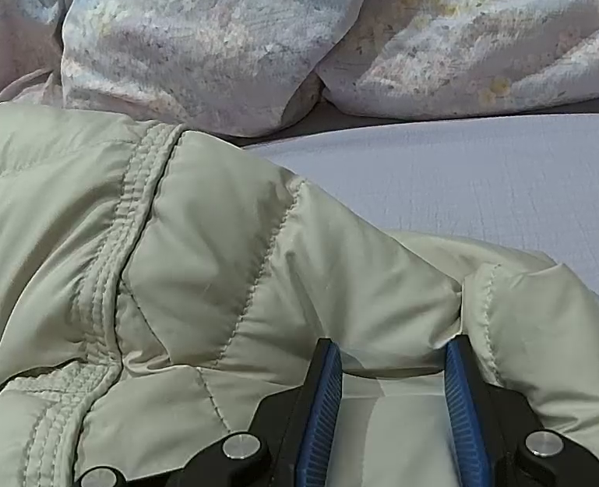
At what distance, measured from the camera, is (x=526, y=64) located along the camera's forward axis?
257mm

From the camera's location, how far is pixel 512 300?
0.10 metres

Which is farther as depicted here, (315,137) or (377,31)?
(315,137)

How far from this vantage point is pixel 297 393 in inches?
3.79

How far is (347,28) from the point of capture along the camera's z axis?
10.93 inches

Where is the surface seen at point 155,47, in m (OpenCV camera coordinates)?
(-0.104, -0.132, 0.301)

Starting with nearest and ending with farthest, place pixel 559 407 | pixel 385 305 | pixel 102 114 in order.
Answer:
1. pixel 559 407
2. pixel 385 305
3. pixel 102 114

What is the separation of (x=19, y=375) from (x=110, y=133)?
0.07 metres

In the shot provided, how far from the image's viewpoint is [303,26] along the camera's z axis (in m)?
0.28

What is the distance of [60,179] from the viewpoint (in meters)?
0.12

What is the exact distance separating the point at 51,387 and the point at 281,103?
0.814 feet

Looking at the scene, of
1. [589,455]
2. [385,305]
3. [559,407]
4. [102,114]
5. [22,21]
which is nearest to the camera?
[589,455]

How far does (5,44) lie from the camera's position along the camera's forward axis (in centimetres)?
34.6

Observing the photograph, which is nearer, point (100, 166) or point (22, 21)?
point (100, 166)

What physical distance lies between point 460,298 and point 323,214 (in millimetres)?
43

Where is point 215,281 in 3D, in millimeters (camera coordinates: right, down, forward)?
(-21, 9, 116)

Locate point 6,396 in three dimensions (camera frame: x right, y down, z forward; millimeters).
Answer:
(-80, 39, 106)

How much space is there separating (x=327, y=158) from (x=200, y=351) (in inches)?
8.14

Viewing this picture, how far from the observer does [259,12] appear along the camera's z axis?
0.29 meters

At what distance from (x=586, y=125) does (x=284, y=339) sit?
9.69 inches

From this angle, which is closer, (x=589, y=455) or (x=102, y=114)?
(x=589, y=455)

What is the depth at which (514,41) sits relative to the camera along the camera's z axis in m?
0.25

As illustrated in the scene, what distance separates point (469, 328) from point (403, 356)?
1.8cm
